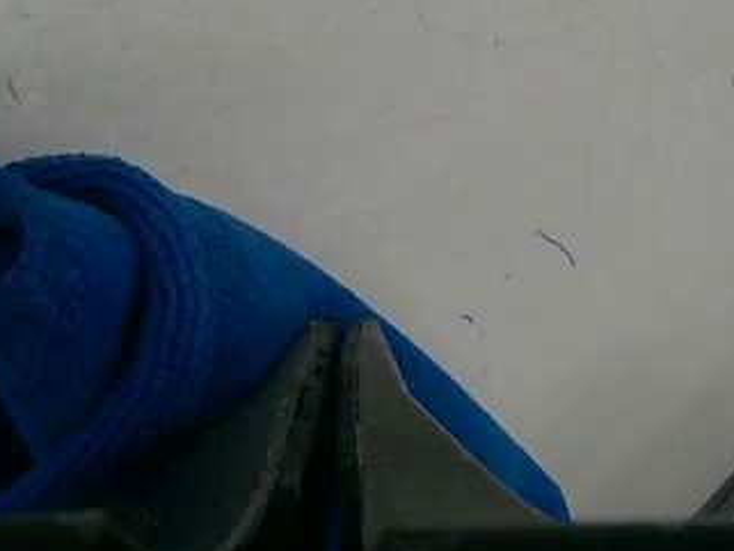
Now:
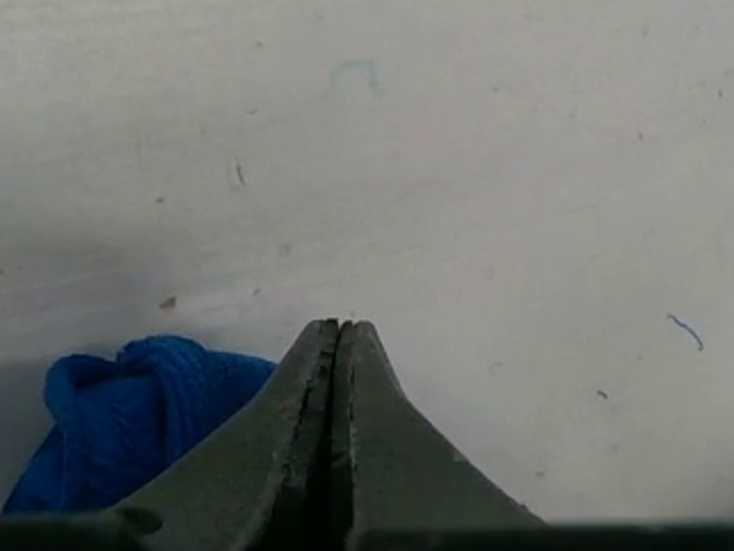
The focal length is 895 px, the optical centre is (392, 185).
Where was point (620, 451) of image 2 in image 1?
[490, 375]
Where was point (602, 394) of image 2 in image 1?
[467, 317]
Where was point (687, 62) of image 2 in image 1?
out of view
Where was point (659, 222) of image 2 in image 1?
[522, 133]
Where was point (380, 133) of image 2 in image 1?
[190, 39]
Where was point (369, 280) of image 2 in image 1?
hidden
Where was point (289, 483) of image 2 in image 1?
on the gripper
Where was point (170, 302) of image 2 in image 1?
out of view
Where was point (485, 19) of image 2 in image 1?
out of view
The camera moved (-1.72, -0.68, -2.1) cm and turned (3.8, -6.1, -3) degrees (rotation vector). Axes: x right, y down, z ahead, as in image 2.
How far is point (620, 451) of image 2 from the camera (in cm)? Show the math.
In image 1: (490, 375)
Lens distortion: small
Without the rotation = (490, 375) rotated by (-3.8, 6.1, 3) degrees = (578, 450)
Shift in x = 578 − 620 = -42 px
Pixels from centre = 578 − 392 = 186 px
Depth = (focal length × move right − pixels from centre × move ahead) ÷ shift = (895 × (-1.72) − 186 × (-2.1)) ÷ (-42) = (-1539.4 − (-390.6)) ÷ (-42) = -1148.8 ÷ (-42) = 27.4 cm
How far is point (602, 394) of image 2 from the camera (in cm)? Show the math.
In image 1: (467, 317)
Lens distortion: small
Without the rotation = (467, 317) rotated by (-3.8, 6.1, 3) degrees = (557, 387)
Shift in x = 557 − 602 = -45 px
Pixels from centre = 557 − 392 = 165 px
Depth = (focal length × move right − pixels from centre × move ahead) ÷ shift = (895 × (-1.72) − 165 × (-2.1)) ÷ (-45) = (-1539.4 − (-346.5)) ÷ (-45) = -1192.9 ÷ (-45) = 26.5 cm
